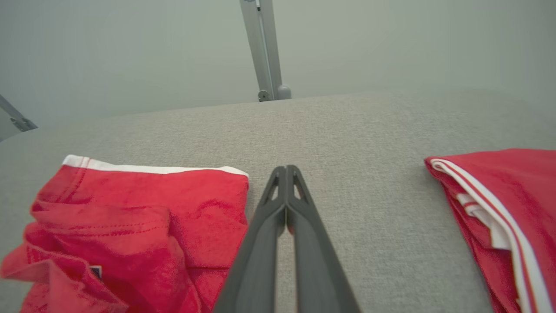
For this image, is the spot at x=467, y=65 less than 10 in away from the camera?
No
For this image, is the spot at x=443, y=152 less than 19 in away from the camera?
Yes
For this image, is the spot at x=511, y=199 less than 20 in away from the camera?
Yes
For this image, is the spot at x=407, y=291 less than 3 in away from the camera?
No
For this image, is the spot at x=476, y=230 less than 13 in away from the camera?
Yes
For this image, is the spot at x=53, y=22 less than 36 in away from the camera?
Yes
